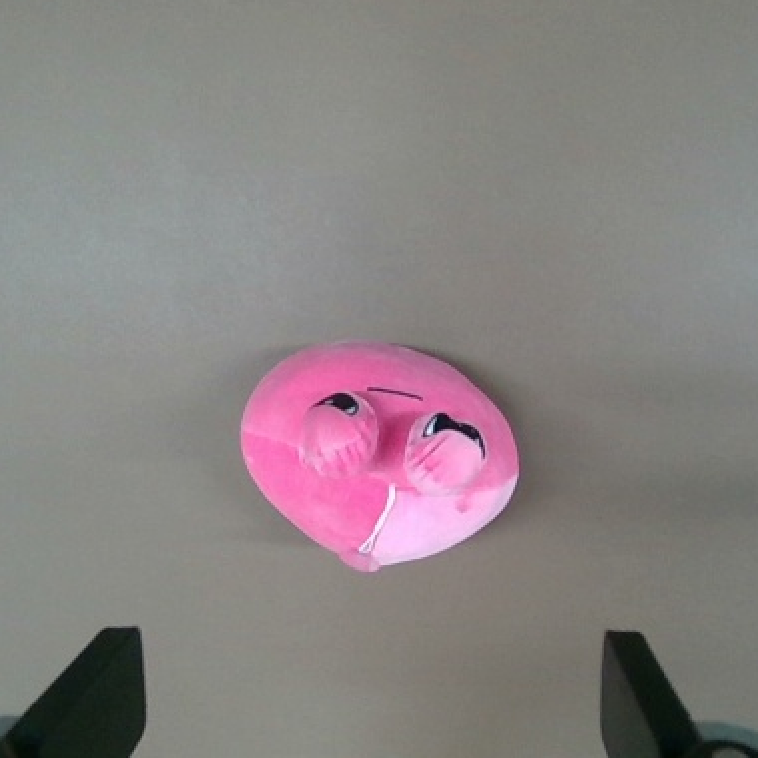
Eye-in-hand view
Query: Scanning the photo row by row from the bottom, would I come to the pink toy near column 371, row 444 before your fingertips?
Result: no
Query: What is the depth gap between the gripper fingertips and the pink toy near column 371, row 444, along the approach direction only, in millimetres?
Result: 277mm
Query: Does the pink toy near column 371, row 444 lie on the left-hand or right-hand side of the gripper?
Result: left
